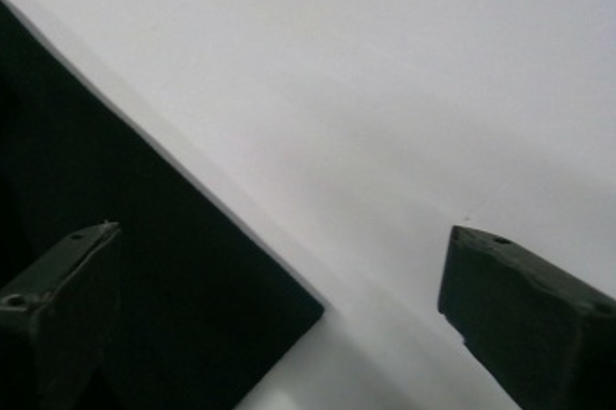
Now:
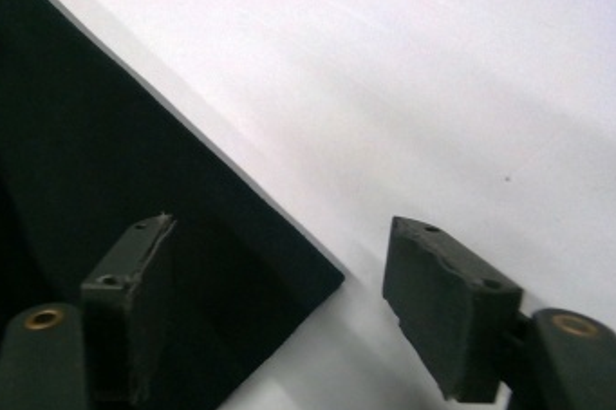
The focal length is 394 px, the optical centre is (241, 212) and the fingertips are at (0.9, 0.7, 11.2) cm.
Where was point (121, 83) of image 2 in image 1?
[127, 139]
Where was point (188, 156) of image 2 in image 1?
[188, 203]
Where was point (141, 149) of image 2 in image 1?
[147, 197]
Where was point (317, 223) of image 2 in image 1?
[300, 259]
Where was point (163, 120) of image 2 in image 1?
[164, 171]
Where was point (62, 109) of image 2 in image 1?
[77, 163]
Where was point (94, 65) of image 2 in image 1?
[106, 125]
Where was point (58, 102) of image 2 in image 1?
[74, 156]
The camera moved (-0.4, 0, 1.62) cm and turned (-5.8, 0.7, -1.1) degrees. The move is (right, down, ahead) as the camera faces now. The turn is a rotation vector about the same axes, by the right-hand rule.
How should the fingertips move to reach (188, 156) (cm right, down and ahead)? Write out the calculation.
Same point in image 1: (188, 203)
Lens distortion: small
Without the rotation = (188, 203) rotated by (5.8, -0.7, 1.1) degrees = (183, 162)
Disparity in y = 162 - 156 = 6 px, too small to triangulate
Depth ≈ 12.5 cm
Right of the camera = (x - centre x) × depth / focal length = (188 - 241) × 12.5 / 394 = -1.7 cm
Down from the camera = (y - centre y) × depth / focal length = (156 - 212) × 12.5 / 394 = -1.8 cm
From the fingertips = (right, down, depth) - fingertips = (-1.7, -1.8, 12.5) - (0.9, 0.7, 11.2) = (-2.6, -2.5, 1.3) cm
Would closing now pinch that exact spot? no
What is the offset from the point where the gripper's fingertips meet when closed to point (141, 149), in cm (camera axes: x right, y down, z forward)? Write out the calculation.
Same point in image 1: (147, 197)
Lens distortion: small
Without the rotation = (147, 197) rotated by (5.8, -0.7, 1.1) degrees = (142, 155)
Disparity in y = 155 - 149 = 6 px, too small to triangulate
Depth ≈ 13.1 cm
Right of the camera = (x - centre x) × depth / focal length = (141 - 241) × 13.1 / 394 = -3.3 cm
Down from the camera = (y - centre y) × depth / focal length = (149 - 212) × 13.1 / 394 = -2.1 cm
From the fingertips = (right, down, depth) - fingertips = (-3.3, -2.1, 13.1) - (0.9, 0.7, 11.2) = (-4.2, -2.8, 1.9) cm
Would closing now pinch that exact spot? no
